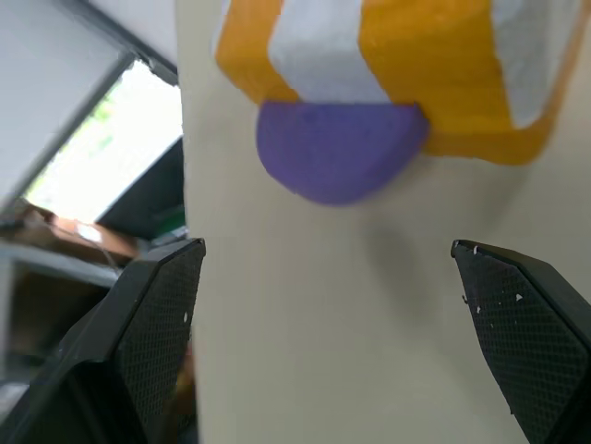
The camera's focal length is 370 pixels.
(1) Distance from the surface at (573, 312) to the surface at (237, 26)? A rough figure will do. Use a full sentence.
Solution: Measured point to point, the surface at (237, 26) and the surface at (573, 312) are 19cm apart.
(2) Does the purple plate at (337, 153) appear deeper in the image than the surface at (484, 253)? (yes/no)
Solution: Yes
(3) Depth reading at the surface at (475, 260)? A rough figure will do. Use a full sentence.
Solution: From the viewpoint of this photo, the surface at (475, 260) is 9cm away.
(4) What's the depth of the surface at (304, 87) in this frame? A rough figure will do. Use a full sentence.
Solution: In camera coordinates, the surface at (304, 87) has a depth of 18cm.
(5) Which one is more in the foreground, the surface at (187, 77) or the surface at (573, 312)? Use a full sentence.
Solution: In the depth comparison of the surface at (187, 77) and the surface at (573, 312), the closer one is the surface at (573, 312).
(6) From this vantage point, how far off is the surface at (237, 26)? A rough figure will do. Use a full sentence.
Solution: Along the camera's viewing axis, the surface at (237, 26) is 19cm out.
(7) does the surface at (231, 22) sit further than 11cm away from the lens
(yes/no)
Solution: Yes
